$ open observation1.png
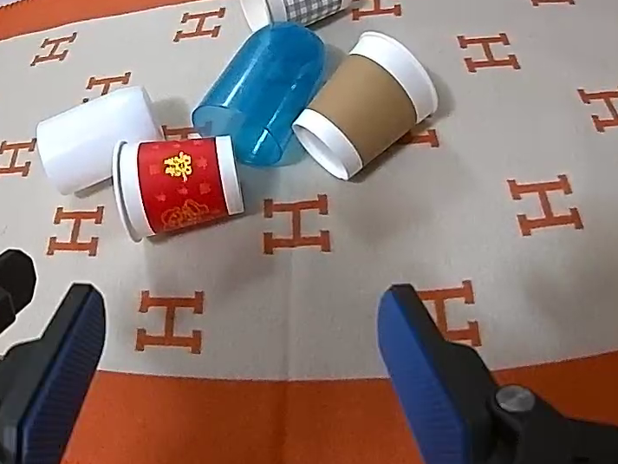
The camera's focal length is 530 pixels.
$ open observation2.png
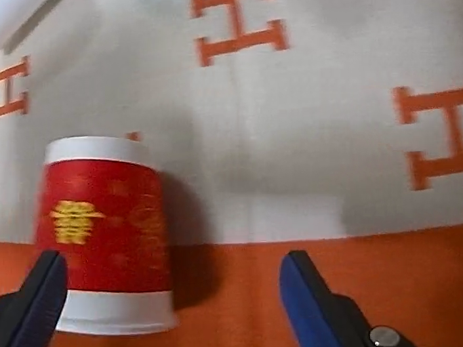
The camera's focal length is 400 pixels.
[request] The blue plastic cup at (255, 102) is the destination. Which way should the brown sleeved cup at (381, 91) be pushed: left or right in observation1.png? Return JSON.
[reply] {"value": "left"}
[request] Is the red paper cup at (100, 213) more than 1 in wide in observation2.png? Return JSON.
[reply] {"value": true}
